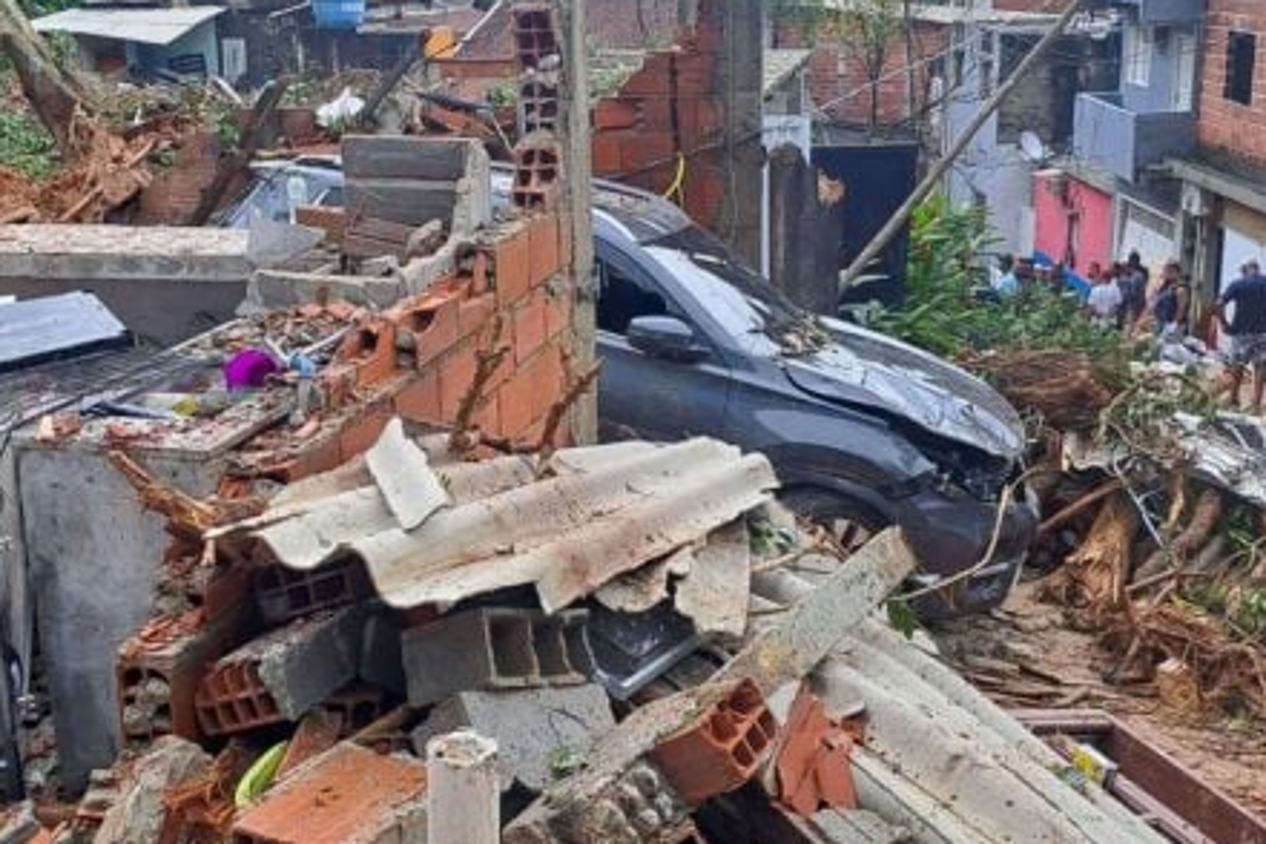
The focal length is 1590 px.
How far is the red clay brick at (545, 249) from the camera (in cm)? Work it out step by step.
Edge pixels: (545, 215), (545, 281)
Physical size ≈ 26.4 cm
Size in the image = 281 − 215 = 66 px
Distance from the camera = focal length × physical size / size in the image = 1590 × 26.4 / 66 = 636.0 cm
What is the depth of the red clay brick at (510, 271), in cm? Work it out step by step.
Edge pixels: (512, 231), (512, 303)
Physical size ≈ 26.2 cm
Size in the image = 303 − 231 = 72 px
Distance from the camera = focal length × physical size / size in the image = 1590 × 26.2 / 72 = 578.6 cm
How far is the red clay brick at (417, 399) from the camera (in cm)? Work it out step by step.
Edge pixels: (417, 374), (417, 422)
Physical size ≈ 14.7 cm
Size in the image = 422 − 374 = 48 px
Distance from the camera = focal length × physical size / size in the image = 1590 × 14.7 / 48 = 486.9 cm
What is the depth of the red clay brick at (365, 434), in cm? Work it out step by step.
Edge pixels: (341, 456), (394, 405)
Physical size ≈ 20.3 cm
Size in the image = √((394 − 341)² + (456 − 405)²) = 74 px
Distance from the camera = focal length × physical size / size in the image = 1590 × 20.3 / 74 = 436.2 cm
